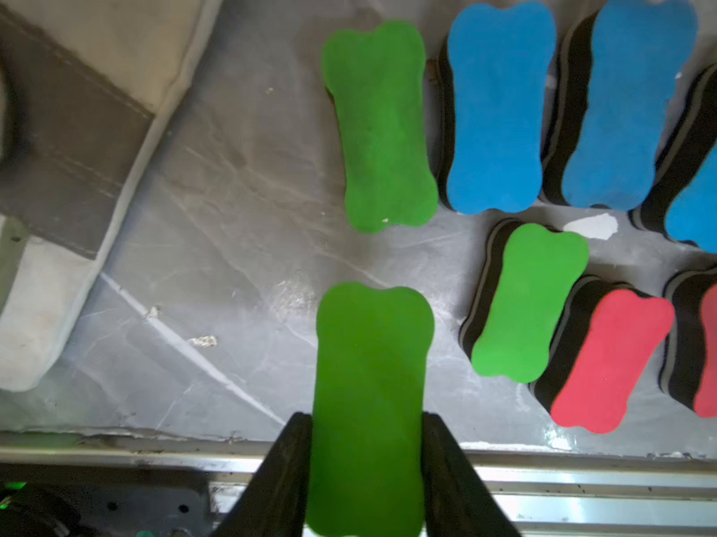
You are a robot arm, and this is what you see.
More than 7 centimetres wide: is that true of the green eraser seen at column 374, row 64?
no
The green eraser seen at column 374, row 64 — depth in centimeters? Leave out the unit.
11.1
